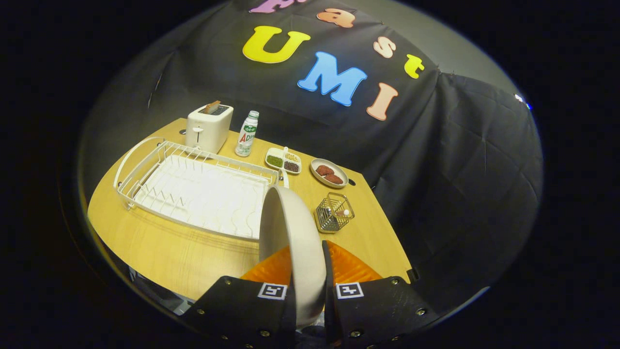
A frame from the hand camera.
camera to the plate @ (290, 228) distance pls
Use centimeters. Its depth is about 10.1cm.
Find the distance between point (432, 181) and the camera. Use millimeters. The depth is 833mm.
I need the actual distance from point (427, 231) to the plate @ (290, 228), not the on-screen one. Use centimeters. Best guess: 104.8cm.
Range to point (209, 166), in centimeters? About 40.9cm.
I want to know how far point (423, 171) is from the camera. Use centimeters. Its depth is about 90.2cm.
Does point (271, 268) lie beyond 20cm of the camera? Nope.
